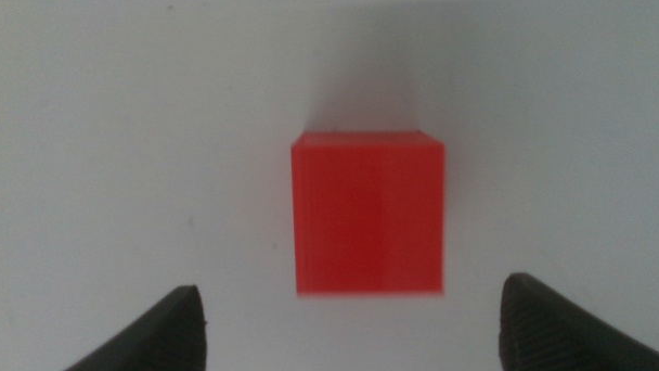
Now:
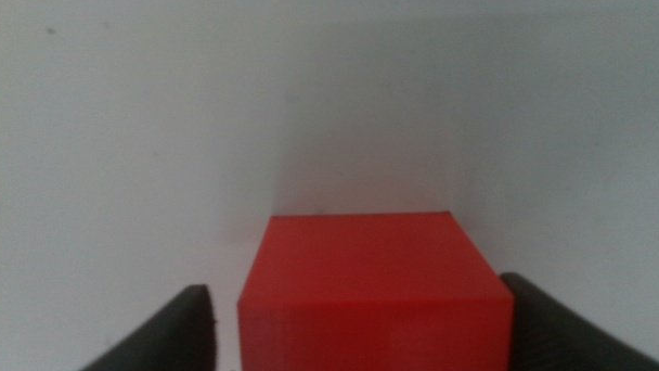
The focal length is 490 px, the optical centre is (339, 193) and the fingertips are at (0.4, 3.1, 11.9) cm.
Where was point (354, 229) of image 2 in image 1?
[357, 136]
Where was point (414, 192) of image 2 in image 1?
[396, 117]
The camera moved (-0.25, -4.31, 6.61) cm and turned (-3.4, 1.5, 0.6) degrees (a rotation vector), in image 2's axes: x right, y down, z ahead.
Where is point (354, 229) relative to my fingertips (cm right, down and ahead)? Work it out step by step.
Match in image 1: (357, 136)
Lens distortion: small
With the camera's turn undone = (357, 136) rotated by (3.4, -1.5, -0.6) degrees = (344, 106)
Shift in y = 106 - 229 = -123 px
Pixels from centre = 106 - 193 = -87 px
Depth = (focal length × move down - pixels from centre × move ahead) / shift = (490 × (-4.31) - (-87) × 6.61) / (-123) = (-2111.9 - (-575.07)) / (-123) = -1536.83 / (-123) = 12.5 cm
Right of the camera = (x - centre x) × depth / focal length = (354 - 339) × 12.5 / 490 = 0.4 cm
Down from the camera = (y - centre y) × depth / focal length = (229 - 193) × 12.5 / 490 = 0.9 cm
Offset = (right, down, depth) - fingertips = (0.4, 0.9, 12.5) - (0.4, 3.1, 11.9) = (0.0, -2.2, 0.6) cm
Would closing now pinch that exact spot? no
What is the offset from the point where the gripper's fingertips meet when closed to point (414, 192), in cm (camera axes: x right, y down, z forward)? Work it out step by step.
Match in image 1: (396, 117)
Lens distortion: small
With the camera's turn undone = (396, 117) rotated by (3.4, -1.5, -0.6) degrees = (383, 87)
Shift in y = 87 - 192 = -105 px
Pixels from centre = 87 - 193 = -106 px
Depth = (focal length × move down - pixels from centre × move ahead) / shift = (490 × (-4.31) - (-106) × 6.61) / (-105) = (-2111.9 - (-700.66)) / (-105) = -1411.24 / (-105) = 13.4 cm
Right of the camera = (x - centre x) × depth / focal length = (414 - 339) × 13.4 / 490 = 2.1 cm
Down from the camera = (y - centre y) × depth / focal length = (192 - 193) × 13.4 / 490 = 0.0 cm
Offset = (right, down, depth) - fingertips = (2.1, 0.0, 13.4) - (0.4, 3.1, 11.9) = (1.7, -3.1, 1.5) cm
Would closing now pinch that exact spot? no
